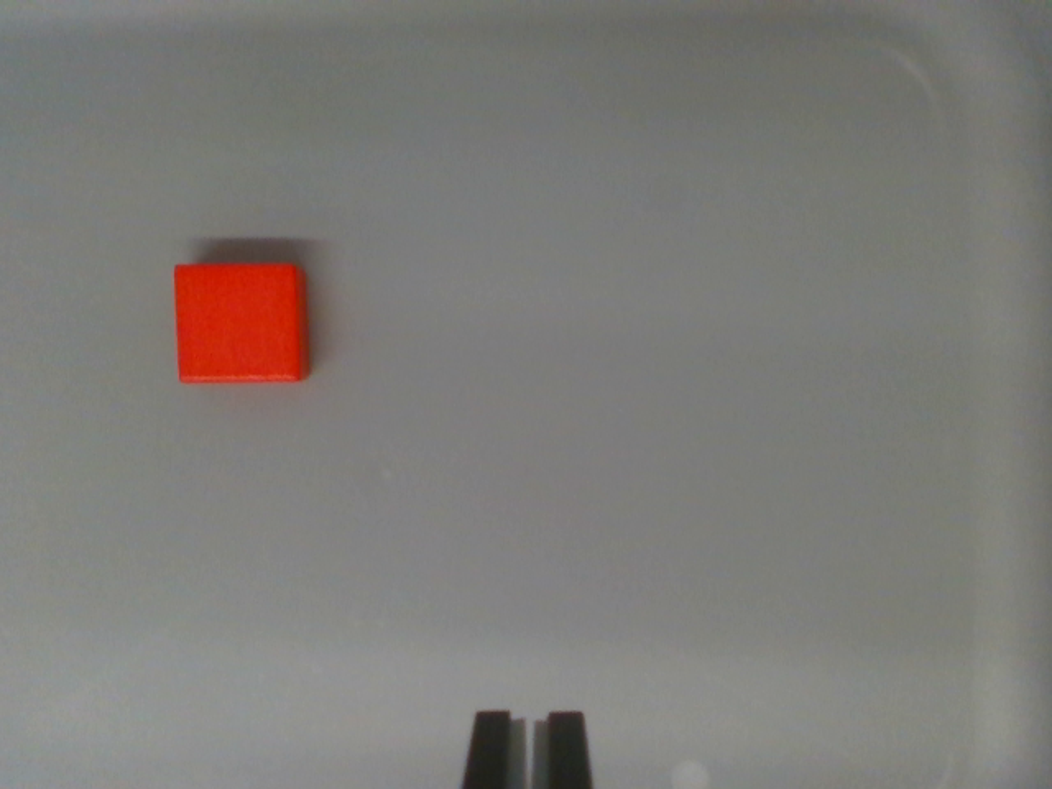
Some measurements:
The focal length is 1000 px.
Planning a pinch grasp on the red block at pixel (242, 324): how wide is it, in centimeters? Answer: Looks like 5 cm.
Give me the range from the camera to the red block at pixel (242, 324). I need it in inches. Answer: I'd say 15 in.
